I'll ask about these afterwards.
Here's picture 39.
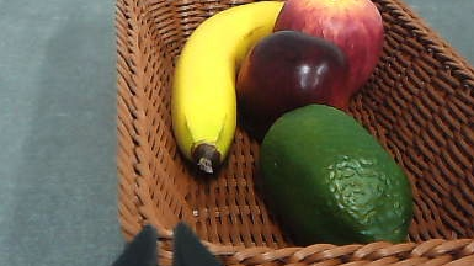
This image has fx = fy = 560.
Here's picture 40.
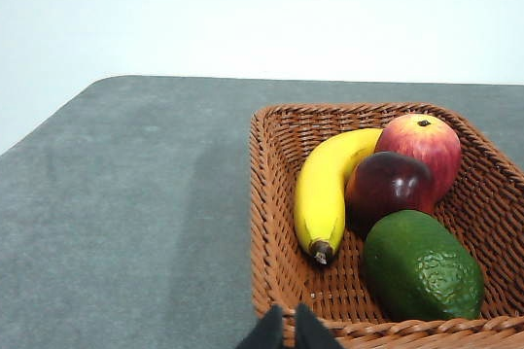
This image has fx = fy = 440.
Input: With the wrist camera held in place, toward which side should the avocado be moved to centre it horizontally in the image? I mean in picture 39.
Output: left
